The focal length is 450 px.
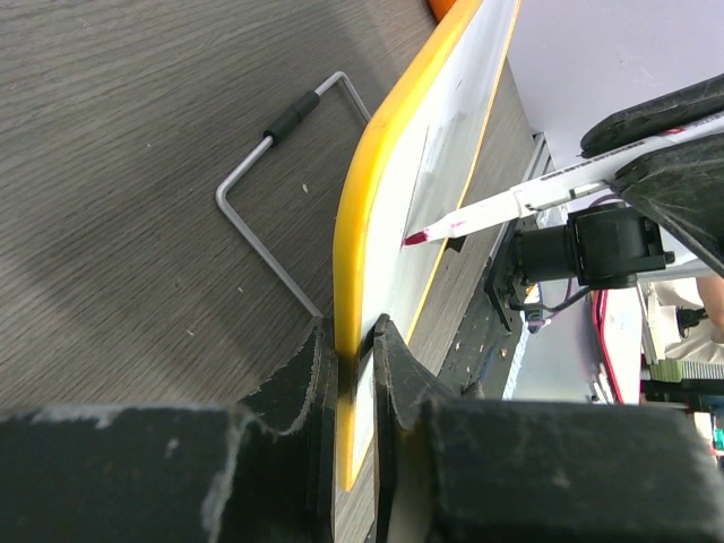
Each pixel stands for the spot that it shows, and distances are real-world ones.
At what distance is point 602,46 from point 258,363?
2.137 feet

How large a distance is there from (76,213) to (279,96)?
14.0cm

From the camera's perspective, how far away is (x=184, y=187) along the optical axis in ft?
0.680

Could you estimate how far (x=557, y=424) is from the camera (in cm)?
3.3

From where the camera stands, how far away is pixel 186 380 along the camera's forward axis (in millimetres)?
194

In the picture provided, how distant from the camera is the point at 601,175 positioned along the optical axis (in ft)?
0.420

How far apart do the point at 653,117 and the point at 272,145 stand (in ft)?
0.614

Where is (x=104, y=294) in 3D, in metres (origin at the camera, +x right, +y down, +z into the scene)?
(-0.102, 0.008, 0.173)

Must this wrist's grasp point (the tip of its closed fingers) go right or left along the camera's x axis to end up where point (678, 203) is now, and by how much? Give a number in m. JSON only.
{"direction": "right", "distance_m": 0.101}

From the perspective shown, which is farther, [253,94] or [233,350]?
[253,94]

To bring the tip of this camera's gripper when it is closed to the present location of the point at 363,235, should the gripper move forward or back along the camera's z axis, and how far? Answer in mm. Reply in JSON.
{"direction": "back", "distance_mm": 63}

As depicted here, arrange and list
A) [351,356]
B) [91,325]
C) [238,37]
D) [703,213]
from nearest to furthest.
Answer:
[351,356] → [703,213] → [91,325] → [238,37]

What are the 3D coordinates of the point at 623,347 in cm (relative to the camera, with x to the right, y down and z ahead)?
(54.2, 15.3, 91.4)

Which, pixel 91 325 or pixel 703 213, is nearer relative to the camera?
pixel 703 213

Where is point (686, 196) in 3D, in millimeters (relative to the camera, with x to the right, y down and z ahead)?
(97, -23, 132)

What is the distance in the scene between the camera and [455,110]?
0.533 feet

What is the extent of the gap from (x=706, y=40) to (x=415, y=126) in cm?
67.4

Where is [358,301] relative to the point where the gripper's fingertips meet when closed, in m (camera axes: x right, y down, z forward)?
(0.002, -0.012, -0.047)

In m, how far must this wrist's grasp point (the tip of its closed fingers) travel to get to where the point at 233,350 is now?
0.091

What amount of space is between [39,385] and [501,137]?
55.7 cm

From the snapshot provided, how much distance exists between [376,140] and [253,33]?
0.216 metres

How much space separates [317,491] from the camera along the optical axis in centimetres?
6.7

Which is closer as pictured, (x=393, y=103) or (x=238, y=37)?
(x=393, y=103)

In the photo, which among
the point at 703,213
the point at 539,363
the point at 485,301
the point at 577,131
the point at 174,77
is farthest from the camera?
the point at 577,131

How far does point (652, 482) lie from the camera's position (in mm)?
30

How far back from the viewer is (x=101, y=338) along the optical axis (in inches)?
6.69

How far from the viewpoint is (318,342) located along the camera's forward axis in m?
0.122
